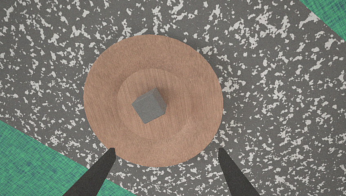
<question>how far is it the point at (172, 2) to the plate seen at (175, 86)
Answer in millimetres.</question>
<answer>Around 103 millimetres.</answer>
<question>how far is it the point at (340, 129) to the block seen at (149, 106)
Answer in millimetres.</question>
<answer>Around 277 millimetres.</answer>
<question>how far is it the point at (26, 26) to the point at (275, 76)
Answer in millimetres.</question>
<answer>Around 336 millimetres.</answer>
<question>how far is it the point at (161, 29) to the point at (170, 114)
Answer in millimetres.</question>
<answer>Around 115 millimetres.</answer>
<question>depth from camera for the point at (275, 76)
Answer in millimetres.</question>
<answer>Depth: 206 millimetres.</answer>
<question>How far is the point at (39, 63) from where the picture was taken, in millimetres?</question>
<answer>216 millimetres or so.</answer>
<question>Who's farther from the camera here, the point at (172, 2) or the point at (340, 129)?</question>
<answer>It would be the point at (340, 129).</answer>
